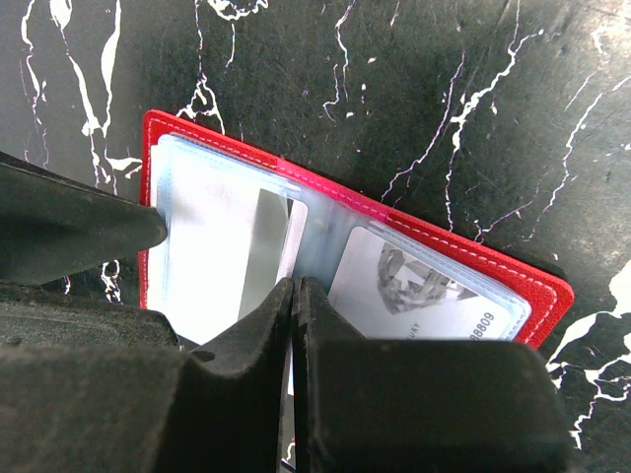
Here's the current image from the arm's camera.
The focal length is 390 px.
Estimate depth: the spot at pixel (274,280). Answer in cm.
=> roughly 15.2 centimeters
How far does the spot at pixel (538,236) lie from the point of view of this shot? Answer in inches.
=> roughly 4.4 inches
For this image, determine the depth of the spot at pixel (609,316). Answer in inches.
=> roughly 4.4 inches
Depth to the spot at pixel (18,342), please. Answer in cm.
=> roughly 8.6 centimeters
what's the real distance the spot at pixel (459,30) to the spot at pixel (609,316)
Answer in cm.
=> roughly 9.2 centimeters
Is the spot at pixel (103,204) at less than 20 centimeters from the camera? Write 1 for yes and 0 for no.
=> 1
